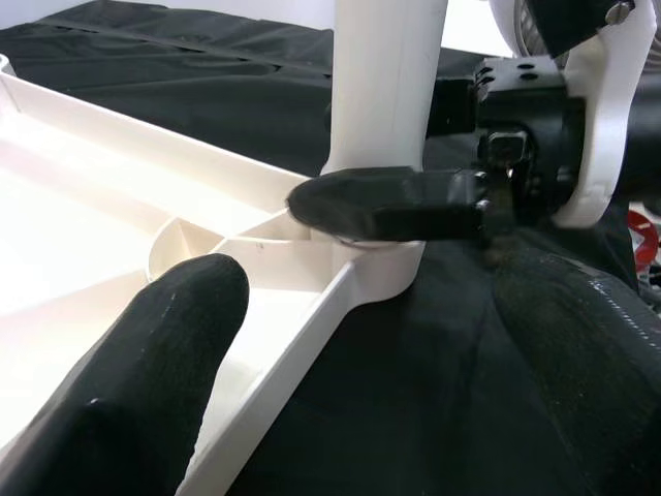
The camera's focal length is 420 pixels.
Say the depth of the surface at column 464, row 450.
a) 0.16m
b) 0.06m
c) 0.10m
a)
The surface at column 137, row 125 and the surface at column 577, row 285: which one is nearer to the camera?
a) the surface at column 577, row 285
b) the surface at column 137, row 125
a)
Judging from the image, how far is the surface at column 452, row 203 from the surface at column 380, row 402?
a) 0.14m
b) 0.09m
b)
